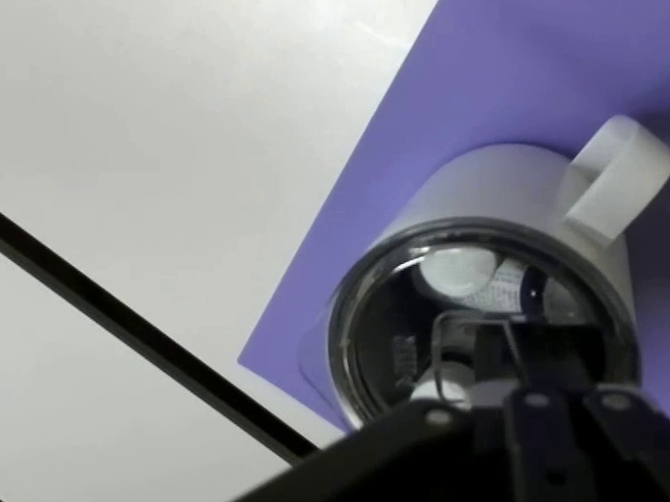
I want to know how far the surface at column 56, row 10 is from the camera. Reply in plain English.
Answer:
In this image, the depth of the surface at column 56, row 10 is roughly 30.6 cm.
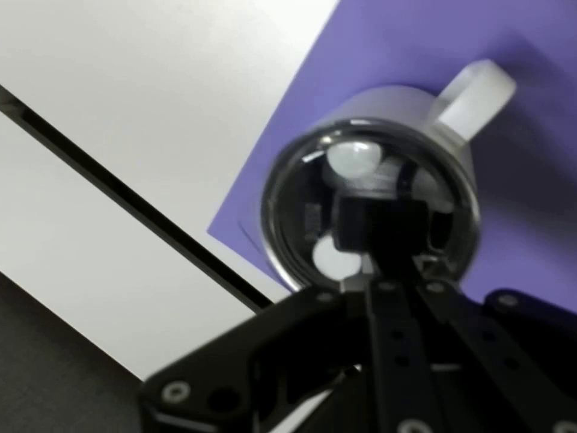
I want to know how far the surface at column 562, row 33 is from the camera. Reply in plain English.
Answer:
In this image, the depth of the surface at column 562, row 33 is roughly 20.4 cm.
